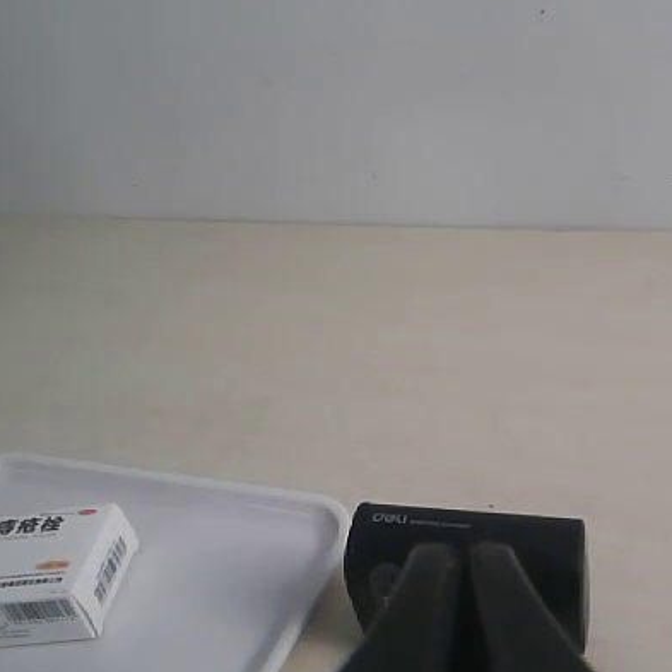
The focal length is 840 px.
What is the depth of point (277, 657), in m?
0.38
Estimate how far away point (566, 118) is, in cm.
60.1
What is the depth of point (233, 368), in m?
0.57
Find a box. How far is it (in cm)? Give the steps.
Pixel: (24, 575)
Edges: (18, 515), (29, 645)
Apparent size = sqrt((29 - 18)^2 + (645 - 515)^2) = 130 px
Physical size ≈ 6.5 cm
Distance = focal length * physical size / apparent size = 840 * 6.5 / 130 = 42.0 cm
